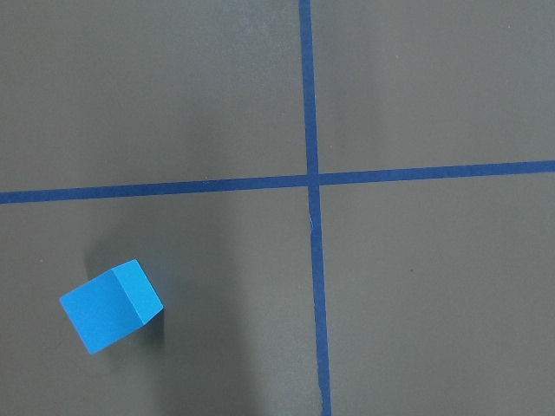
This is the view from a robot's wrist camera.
Prompt: Please report the distance between the lens and the spot at (22, 194).
Response: 35.4 cm

Prompt: depth of the spot at (539, 142)
Response: 35.1 cm

Prompt: For this image, determine the depth of the spot at (447, 246).
Response: 35.2 cm

Prompt: Can you tell how far the spot at (127, 92) is from the camera?
Response: 35.4 cm

Prompt: Distance of the spot at (395, 35) from the lens?
Response: 35.1 cm

Prompt: Any idea how far the spot at (61, 281) is from the spot at (304, 326)?
Response: 22.0 cm

Prompt: Depth reading at the spot at (304, 326)?
Response: 35.4 cm

